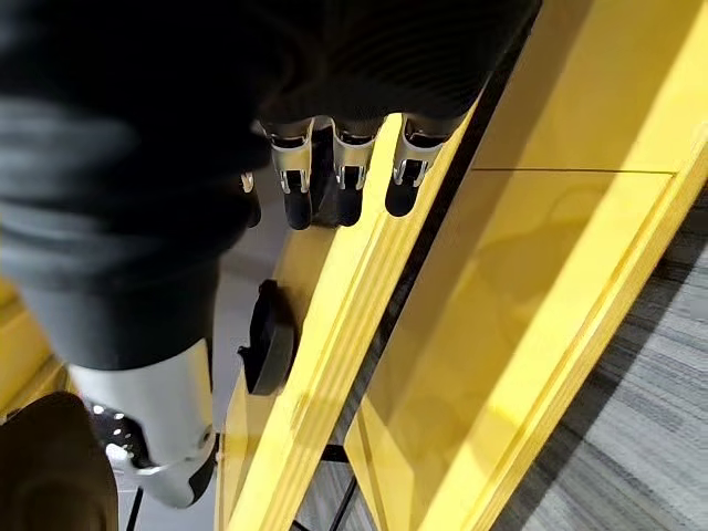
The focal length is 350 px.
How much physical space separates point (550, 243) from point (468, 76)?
526 millimetres

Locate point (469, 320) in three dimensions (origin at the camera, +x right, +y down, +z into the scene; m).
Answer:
(0.235, 0.067, 0.622)

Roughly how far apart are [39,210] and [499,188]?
2.257 feet

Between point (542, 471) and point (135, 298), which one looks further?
point (542, 471)

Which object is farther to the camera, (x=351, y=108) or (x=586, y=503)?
(x=586, y=503)

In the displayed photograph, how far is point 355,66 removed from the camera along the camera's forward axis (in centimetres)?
6.3

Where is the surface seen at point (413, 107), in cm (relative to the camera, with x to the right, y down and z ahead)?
(1.7, -3.9, 7.8)

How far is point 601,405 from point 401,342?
377 mm

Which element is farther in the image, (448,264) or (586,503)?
(448,264)

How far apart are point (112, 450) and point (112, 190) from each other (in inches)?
2.42

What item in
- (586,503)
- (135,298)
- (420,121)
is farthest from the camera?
(586,503)

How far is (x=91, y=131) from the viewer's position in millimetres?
44

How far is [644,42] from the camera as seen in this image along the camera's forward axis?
0.449 m

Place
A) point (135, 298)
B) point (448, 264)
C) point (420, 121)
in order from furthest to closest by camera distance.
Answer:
point (448, 264) → point (420, 121) → point (135, 298)

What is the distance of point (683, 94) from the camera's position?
1.301ft

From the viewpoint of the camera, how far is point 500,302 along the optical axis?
56.9cm

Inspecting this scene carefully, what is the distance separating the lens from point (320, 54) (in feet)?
0.189

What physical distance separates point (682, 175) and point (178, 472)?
548 mm

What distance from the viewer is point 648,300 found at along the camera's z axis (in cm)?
49.9

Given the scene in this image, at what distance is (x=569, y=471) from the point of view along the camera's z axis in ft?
1.793

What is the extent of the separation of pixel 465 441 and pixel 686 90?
1.801 ft

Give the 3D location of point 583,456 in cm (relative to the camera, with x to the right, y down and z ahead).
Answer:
(37.7, 26.6, 53.5)

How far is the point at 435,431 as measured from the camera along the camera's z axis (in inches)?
25.10
